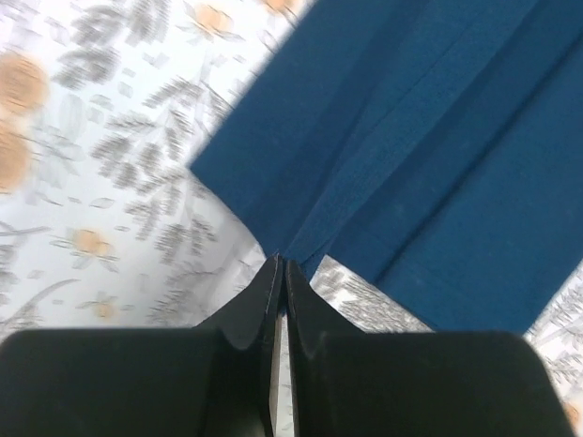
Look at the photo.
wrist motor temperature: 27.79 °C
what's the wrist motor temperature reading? the wrist motor is at 27.79 °c.
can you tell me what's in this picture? a black gripper is over a folded dark blue cloth lying on a white surface with a grey and orange floral pattern.
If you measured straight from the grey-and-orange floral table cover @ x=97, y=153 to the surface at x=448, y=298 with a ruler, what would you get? ~8.8 inches
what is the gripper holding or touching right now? a dark blue cloth, it looks like
